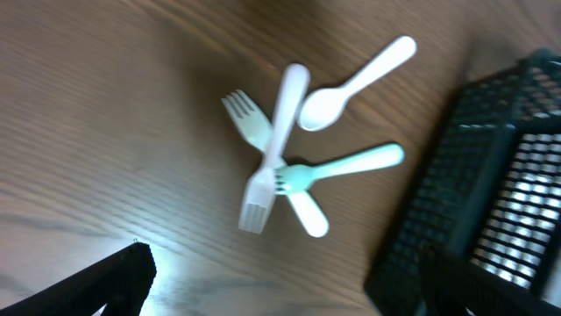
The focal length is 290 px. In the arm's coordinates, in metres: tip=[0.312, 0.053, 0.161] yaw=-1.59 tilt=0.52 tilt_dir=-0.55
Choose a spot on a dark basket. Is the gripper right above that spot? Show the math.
Dark basket: pixel (476, 191)
Going straight down, the gripper lands at: (226, 192)
Offset right in the picture ≈ 0.195 m
Offset up in the picture ≈ 0.007 m
Picture right, in the arm's axes = (cos(yaw), sin(yaw)) = (cos(-1.59), sin(-1.59)) = (-0.019, -1.000)
Picture up, in the arm's axes = (-sin(yaw), cos(yaw)) = (1.000, -0.019)
Move = offset right · picture right + offset up · picture up = 0.195 · (-0.019, -1.000) + 0.007 · (1.000, -0.019) = (0.003, -0.195) m
Goal = tip + move = (0.312, 0.053) + (0.003, -0.195) = (0.315, -0.142) m
Length of the move = √(0.003² + (-0.195)²) = 0.195 m
Lined up (within 0.02 m)? 0.195 ≥ 0.02, so no
